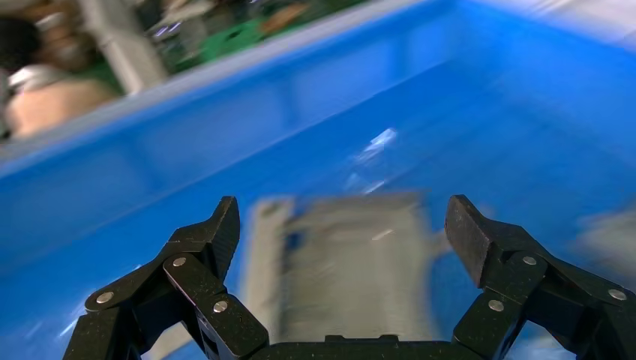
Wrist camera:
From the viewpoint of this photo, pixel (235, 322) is three inches away.
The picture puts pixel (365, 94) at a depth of thirteen inches.
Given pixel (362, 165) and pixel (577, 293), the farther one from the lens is pixel (362, 165).
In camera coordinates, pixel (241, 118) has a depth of eleven inches.
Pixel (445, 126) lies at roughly twelve inches from the camera.
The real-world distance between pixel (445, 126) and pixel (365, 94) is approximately three inches.
